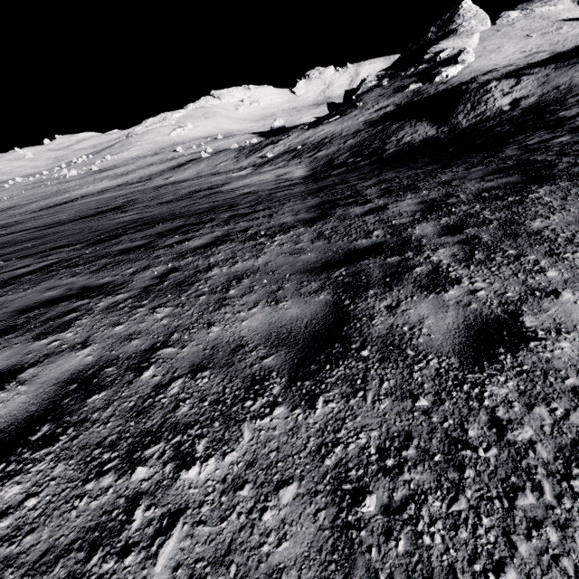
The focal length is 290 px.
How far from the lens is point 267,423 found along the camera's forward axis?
5.55ft

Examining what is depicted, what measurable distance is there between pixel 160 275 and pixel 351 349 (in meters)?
3.39

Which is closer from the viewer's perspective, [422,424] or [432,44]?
[422,424]

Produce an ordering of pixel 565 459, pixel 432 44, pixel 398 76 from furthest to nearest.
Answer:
pixel 432 44, pixel 398 76, pixel 565 459

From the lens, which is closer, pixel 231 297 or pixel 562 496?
pixel 562 496

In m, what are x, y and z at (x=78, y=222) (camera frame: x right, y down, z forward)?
(-11.86, -3.78, 16.25)

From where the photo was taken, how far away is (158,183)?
4041cm

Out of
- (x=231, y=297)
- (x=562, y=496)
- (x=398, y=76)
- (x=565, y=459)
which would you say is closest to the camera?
(x=562, y=496)

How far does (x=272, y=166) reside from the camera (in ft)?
92.4

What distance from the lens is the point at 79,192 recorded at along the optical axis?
4969 centimetres

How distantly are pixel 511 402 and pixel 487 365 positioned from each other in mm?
277

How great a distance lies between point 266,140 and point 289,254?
4640 cm

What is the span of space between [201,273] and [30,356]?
2.03m

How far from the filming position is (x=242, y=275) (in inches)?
149

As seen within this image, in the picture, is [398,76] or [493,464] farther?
[398,76]

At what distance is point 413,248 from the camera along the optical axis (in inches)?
139

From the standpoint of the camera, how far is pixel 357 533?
3.80ft

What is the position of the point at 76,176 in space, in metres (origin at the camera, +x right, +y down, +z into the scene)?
(-55.61, -29.40, 75.56)

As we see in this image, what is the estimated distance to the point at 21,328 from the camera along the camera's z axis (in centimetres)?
349

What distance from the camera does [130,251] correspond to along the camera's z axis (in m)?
6.34

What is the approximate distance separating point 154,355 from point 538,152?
10368 mm

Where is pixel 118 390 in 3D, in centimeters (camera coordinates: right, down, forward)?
(-128, 76, 218)

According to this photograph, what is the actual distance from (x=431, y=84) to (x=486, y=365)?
51.1m
